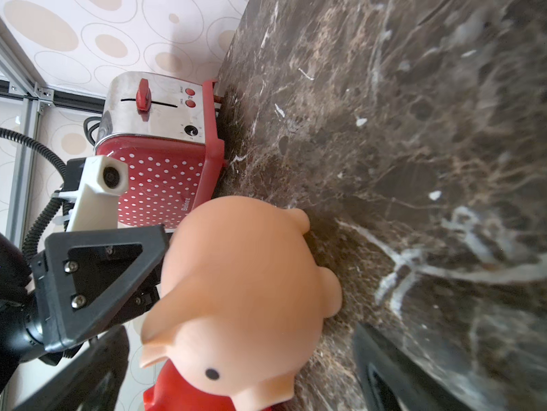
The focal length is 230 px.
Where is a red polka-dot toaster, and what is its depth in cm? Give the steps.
Position in the image: (158, 123)
Endpoints: (95, 144), (223, 159)
Span in the image = √((223 - 95)² + (159 - 144)²) = 129 px
Real span ≈ 17.7 cm
Distance from the camera = focal length × real span / span in the image = 230 × 17.7 / 129 = 31.6 cm
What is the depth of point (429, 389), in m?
0.062
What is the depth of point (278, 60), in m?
0.233
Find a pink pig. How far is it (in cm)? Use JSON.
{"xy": [249, 357], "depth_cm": 10.6}
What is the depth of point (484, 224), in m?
0.082
